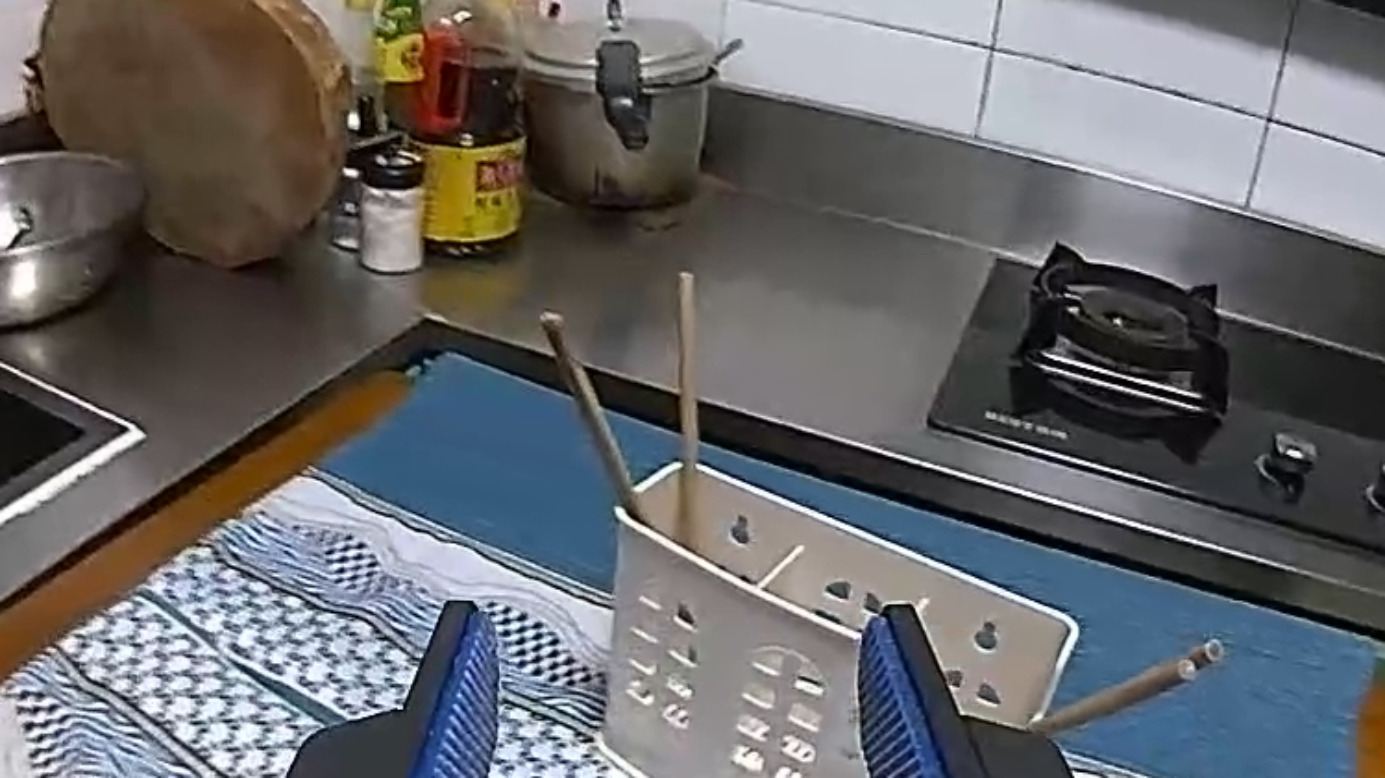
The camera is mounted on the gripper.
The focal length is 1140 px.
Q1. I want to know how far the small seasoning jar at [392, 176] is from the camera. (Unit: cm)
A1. 104.7

